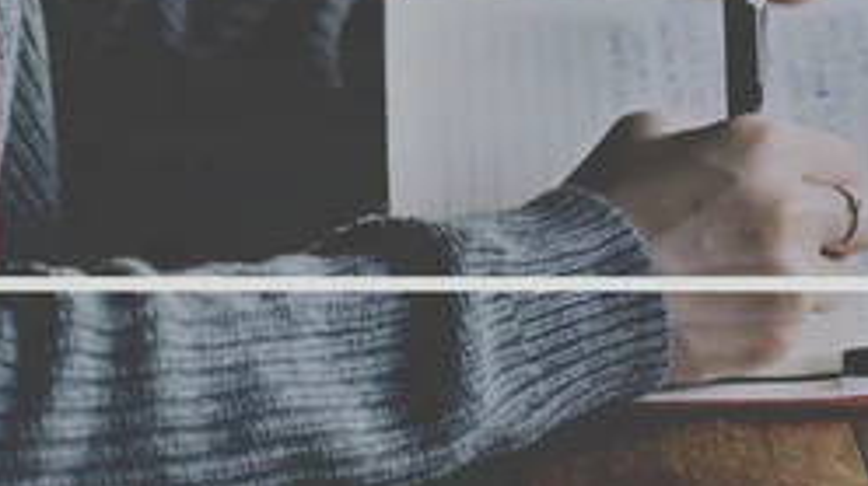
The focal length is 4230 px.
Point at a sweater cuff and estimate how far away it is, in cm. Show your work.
Location: (568, 319)
Opposite edges: (519, 208), (621, 400)
Apparent size = √((621 − 519)² + (400 − 208)²) = 217 px
Physical size ≈ 8.0 cm
Distance = focal length × physical size / apparent size = 4230 × 8.0 / 217 = 155.9 cm
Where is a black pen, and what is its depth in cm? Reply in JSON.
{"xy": [743, 40], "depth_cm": 164.6}
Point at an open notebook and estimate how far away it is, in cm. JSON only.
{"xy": [666, 54], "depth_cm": 175.3}
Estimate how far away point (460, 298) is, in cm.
153.4
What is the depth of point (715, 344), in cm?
158.0
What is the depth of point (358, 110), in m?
1.992
